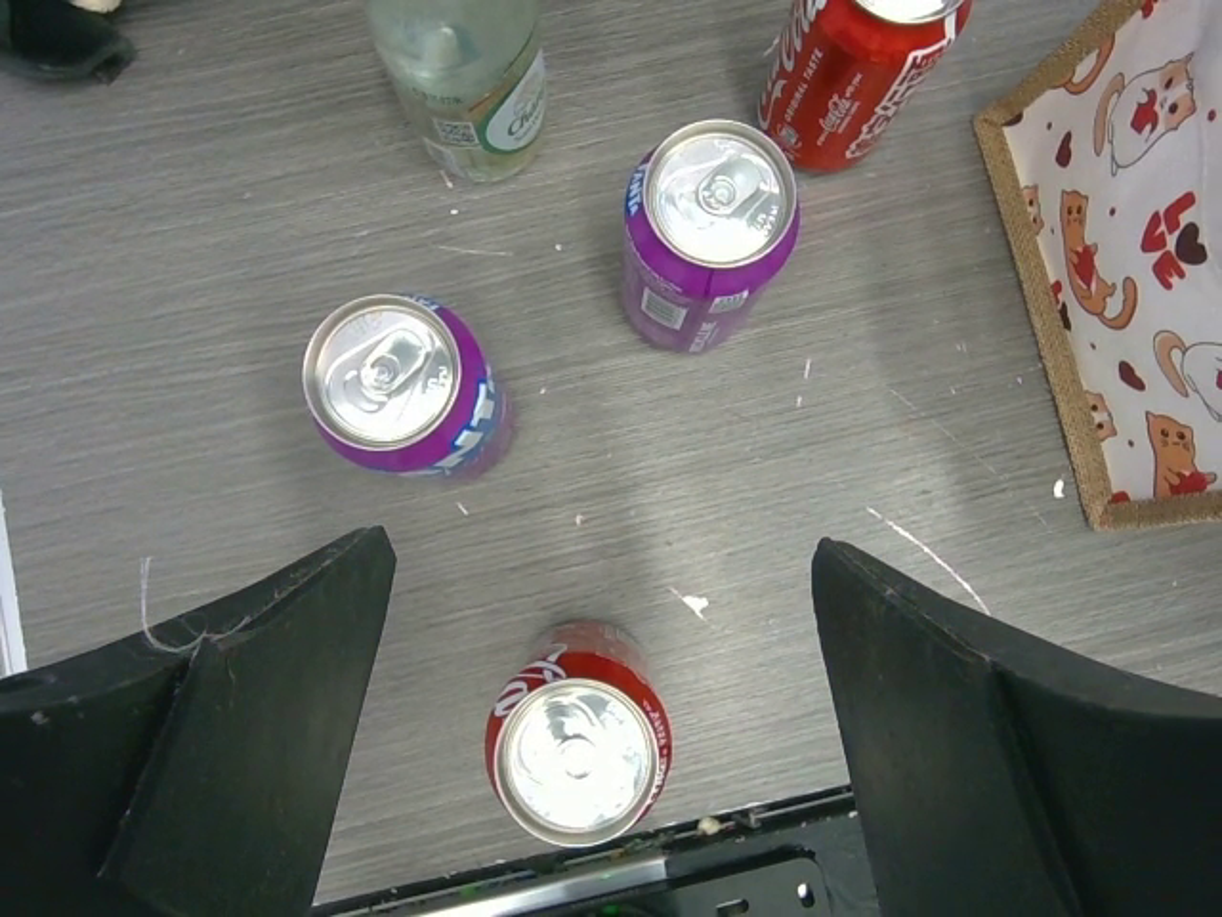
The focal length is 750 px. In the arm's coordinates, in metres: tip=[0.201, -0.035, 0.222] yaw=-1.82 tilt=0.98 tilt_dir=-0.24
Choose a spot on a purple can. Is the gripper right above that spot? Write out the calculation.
Purple can: pixel (711, 205)
Where the gripper would land: (606, 541)
Gap right in the image ≈ 0.036 m
Gap up in the image ≈ 0.119 m
Image right, in the arm's axes = (cos(yaw), sin(yaw)) = (cos(-1.82), sin(-1.82)) = (-0.247, -0.969)
Image up, in the arm's axes = (-sin(yaw), cos(yaw)) = (0.969, -0.247)
Move = gap right × image right + gap up × image up = 0.036 × (-0.247, -0.969) + 0.119 × (0.969, -0.247) = (0.106, -0.064) m
Goal = tip + move = (0.201, -0.035) + (0.106, -0.064) = (0.307, -0.099) m
Distance to move = √(0.106² + (-0.064)²) = 0.124 m
Lined up (within 0.02 m)? 0.124 ≥ 0.02, so no
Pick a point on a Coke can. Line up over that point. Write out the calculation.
Coke can: pixel (579, 726)
Where the gripper would land: (606, 541)
Gap right in the image ≈ -0.008 m
Gap up in the image ≈ -0.060 m
Image right, in the arm's axes = (cos(yaw), sin(yaw)) = (cos(-1.82), sin(-1.82)) = (-0.247, -0.969)
Image up, in the arm's axes = (-sin(yaw), cos(yaw)) = (0.969, -0.247)
Move = gap right × image right + gap up × image up = -0.008 × (-0.247, -0.969) + (-0.060) × (0.969, -0.247) = (-0.056, 0.023) m
Goal = tip + move = (0.201, -0.035) + (-0.056, 0.023) = (0.145, -0.012) m
Distance to move = √((-0.056)² + 0.023²) = 0.061 m
Lined up already (within 0.02 m)? 0.061 ≥ 0.02, so no
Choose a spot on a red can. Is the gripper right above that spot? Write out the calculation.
Red can: pixel (850, 62)
Where the gripper would land: (606, 541)
Gap right in the image ≈ 0.093 m
Gap up in the image ≈ 0.189 m
Image right, in the arm's axes = (cos(yaw), sin(yaw)) = (cos(-1.82), sin(-1.82)) = (-0.247, -0.969)
Image up, in the arm's axes = (-sin(yaw), cos(yaw)) = (0.969, -0.247)
Move = gap right × image right + gap up × image up = 0.093 × (-0.247, -0.969) + 0.189 × (0.969, -0.247) = (0.160, -0.137) m
Goal = tip + move = (0.201, -0.035) + (0.160, -0.137) = (0.361, -0.172) m
Distance to move = √(0.160² + (-0.137)²) = 0.211 m
Lined up (within 0.02 m)? 0.211 ≥ 0.02, so no
